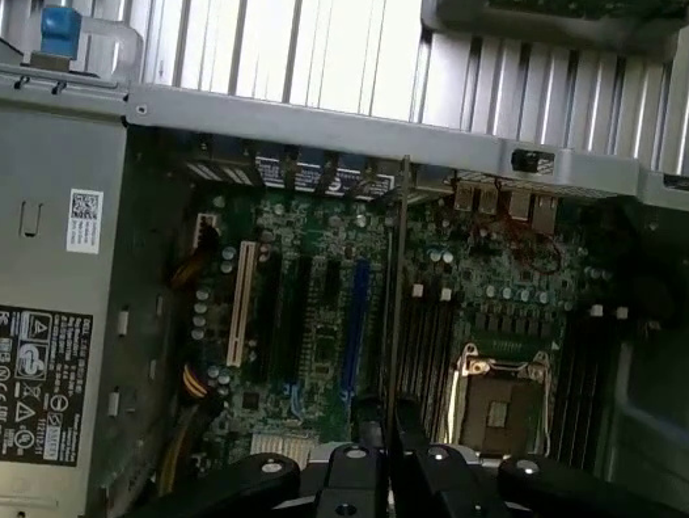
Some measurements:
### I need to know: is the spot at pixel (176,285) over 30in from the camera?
no

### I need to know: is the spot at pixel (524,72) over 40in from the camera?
no

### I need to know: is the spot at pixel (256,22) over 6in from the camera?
yes

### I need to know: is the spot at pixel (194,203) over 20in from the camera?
no

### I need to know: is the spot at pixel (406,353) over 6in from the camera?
yes

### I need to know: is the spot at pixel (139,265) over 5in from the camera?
yes

